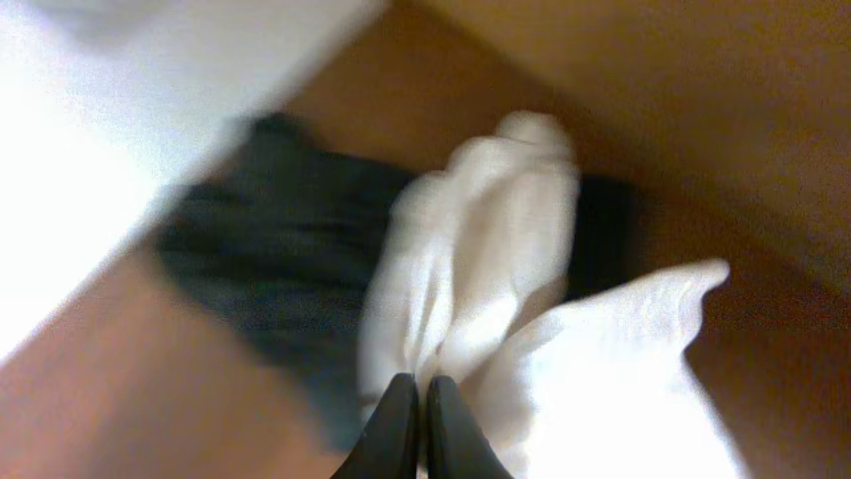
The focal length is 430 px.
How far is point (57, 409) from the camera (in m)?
0.376
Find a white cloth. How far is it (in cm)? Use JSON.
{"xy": [589, 403], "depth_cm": 22.4}
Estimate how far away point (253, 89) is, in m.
0.413
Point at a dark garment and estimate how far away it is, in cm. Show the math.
Position in the image: (270, 241)
Edges: (247, 338), (404, 188)
Size in pixels = sqrt((404 - 247)**2 + (338 - 188)**2) = 217 px
Real size ~ 16.4 cm
Depth = focal length * real size / size in pixels = 430 * 16.4 / 217 = 32.5 cm
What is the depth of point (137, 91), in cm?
35.4
